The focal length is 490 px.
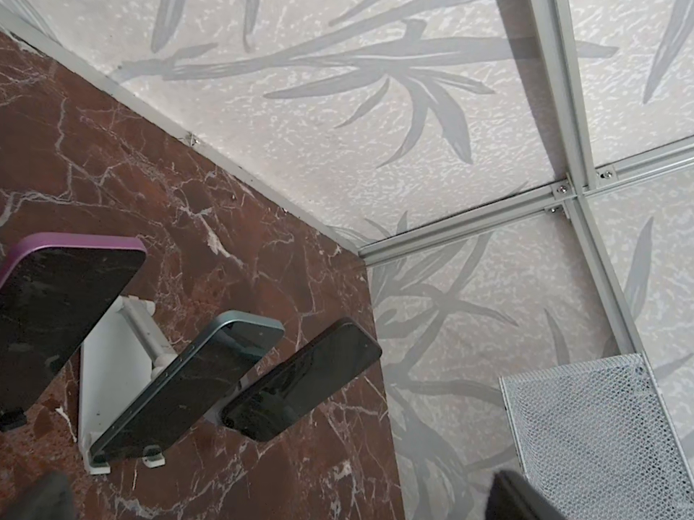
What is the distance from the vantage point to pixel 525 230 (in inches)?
34.84

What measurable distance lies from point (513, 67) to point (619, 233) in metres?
0.362

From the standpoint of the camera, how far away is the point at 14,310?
20.6 cm

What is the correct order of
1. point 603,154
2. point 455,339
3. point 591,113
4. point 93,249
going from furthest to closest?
point 455,339 > point 603,154 > point 591,113 > point 93,249

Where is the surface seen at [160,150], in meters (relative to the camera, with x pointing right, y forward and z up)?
(-0.200, 0.491, 0.110)

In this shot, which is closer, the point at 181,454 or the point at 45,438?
the point at 45,438

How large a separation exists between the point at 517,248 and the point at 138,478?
2.299 feet

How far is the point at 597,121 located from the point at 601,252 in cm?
19.0

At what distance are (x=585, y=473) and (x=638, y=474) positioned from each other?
0.059m

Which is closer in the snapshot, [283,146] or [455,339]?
[283,146]

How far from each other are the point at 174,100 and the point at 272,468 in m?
0.395

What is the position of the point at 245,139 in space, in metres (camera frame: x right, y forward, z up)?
(-0.135, 0.612, 0.148)

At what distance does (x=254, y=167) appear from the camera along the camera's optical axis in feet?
2.208

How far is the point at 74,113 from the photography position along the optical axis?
0.398m

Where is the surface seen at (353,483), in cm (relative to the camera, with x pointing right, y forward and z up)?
(0.2, 68.1, -27.7)

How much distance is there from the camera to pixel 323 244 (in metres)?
0.792

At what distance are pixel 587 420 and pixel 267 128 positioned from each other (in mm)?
566

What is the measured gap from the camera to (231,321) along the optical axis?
0.294 m

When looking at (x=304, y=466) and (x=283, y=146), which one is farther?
(x=283, y=146)

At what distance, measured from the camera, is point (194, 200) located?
0.522 meters

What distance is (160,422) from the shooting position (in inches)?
13.21

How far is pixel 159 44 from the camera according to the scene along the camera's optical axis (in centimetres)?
45.2

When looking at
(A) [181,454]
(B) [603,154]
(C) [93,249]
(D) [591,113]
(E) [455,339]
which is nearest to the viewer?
(C) [93,249]
